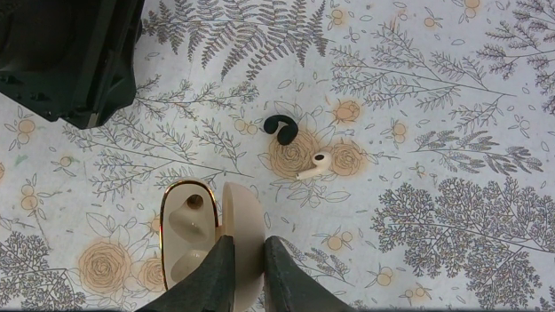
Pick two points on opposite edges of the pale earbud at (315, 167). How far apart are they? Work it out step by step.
Real size ≈ 2.6 cm
Endpoints: (307, 178), (328, 153)
Size in the image = sqrt((328 - 307)^2 + (178 - 153)^2) = 33 px
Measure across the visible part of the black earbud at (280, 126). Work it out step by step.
Real size ≈ 2.5 cm
Endpoints: (270, 117), (293, 138)
Size in the image = sqrt((293 - 270)^2 + (138 - 117)^2) = 31 px
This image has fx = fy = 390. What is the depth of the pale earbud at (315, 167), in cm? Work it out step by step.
Distance from the camera = focal length * real size / size in the image = 390 * 2.6 / 33 = 30.7 cm
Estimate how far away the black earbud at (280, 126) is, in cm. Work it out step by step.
Distance from the camera = focal length * real size / size in the image = 390 * 2.5 / 31 = 31.5 cm
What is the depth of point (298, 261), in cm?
29.9
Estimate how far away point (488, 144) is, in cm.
31.3
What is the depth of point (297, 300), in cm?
8.4
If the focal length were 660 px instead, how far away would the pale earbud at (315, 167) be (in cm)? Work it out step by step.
Distance from the camera = focal length * real size / size in the image = 660 * 2.6 / 33 = 52.0 cm
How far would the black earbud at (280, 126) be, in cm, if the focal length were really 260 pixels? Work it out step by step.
Distance from the camera = focal length * real size / size in the image = 260 * 2.5 / 31 = 21.0 cm
